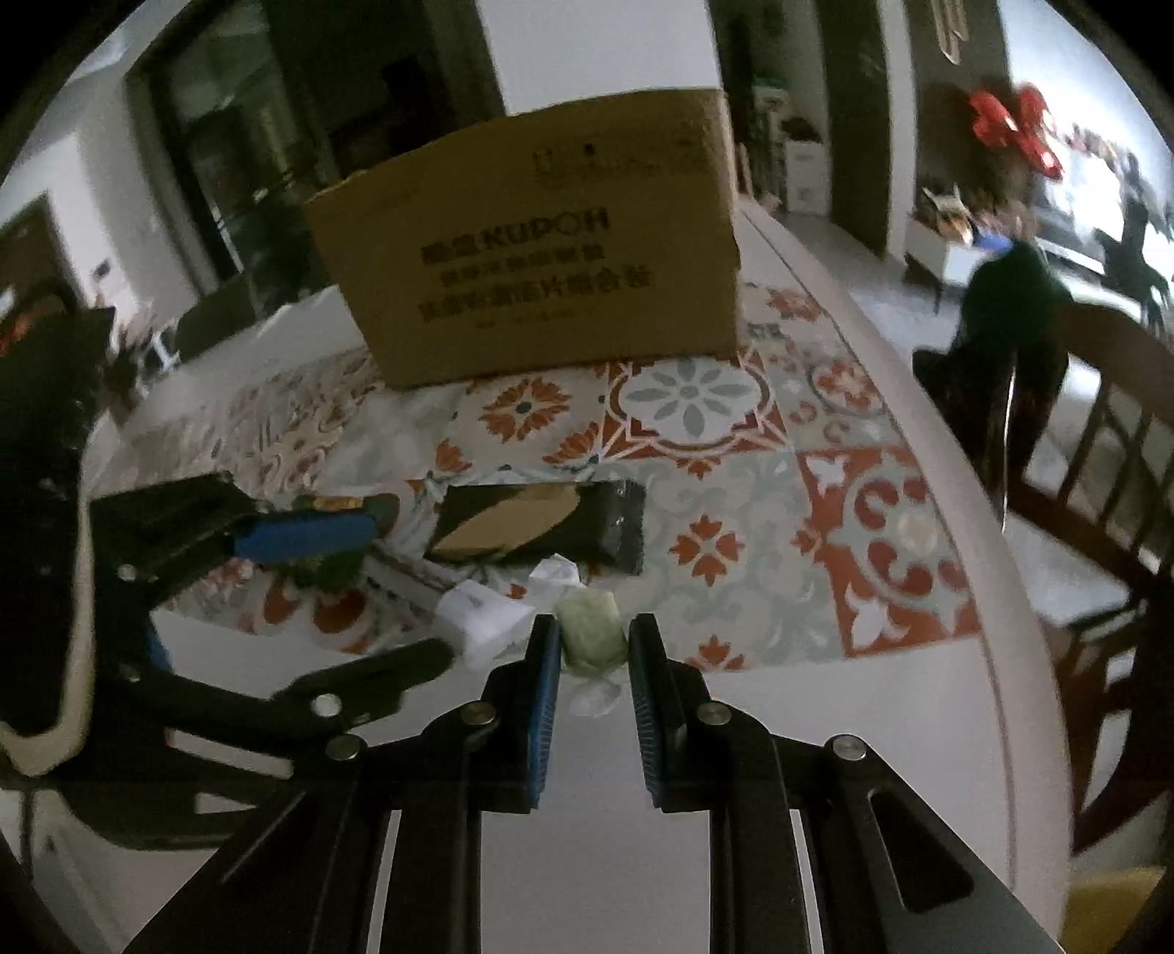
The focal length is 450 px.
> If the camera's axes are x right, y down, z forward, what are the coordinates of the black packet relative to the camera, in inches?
(-1.7, 0.3, 7.1)
